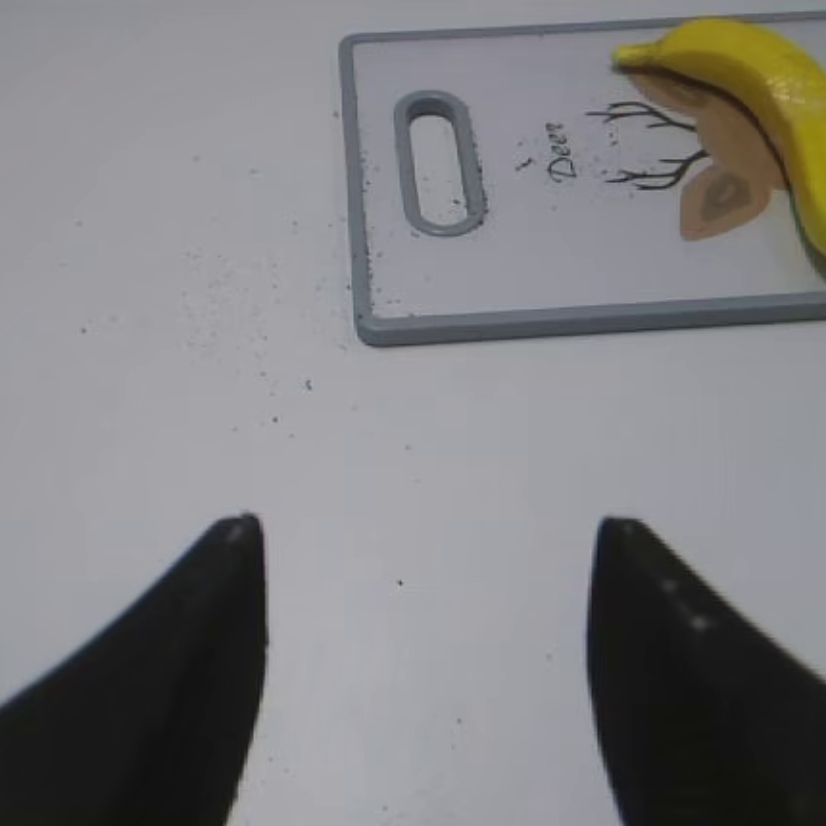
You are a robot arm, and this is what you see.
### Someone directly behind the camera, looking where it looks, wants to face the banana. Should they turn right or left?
right

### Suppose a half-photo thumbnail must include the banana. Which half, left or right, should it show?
right

